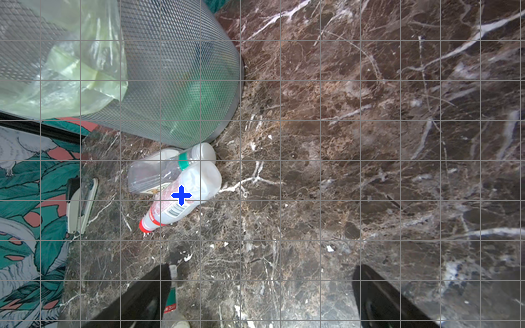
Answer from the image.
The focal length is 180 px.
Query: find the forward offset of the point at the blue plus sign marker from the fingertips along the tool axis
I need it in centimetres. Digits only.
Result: 15.7
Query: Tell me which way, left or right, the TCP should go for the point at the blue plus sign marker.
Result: left
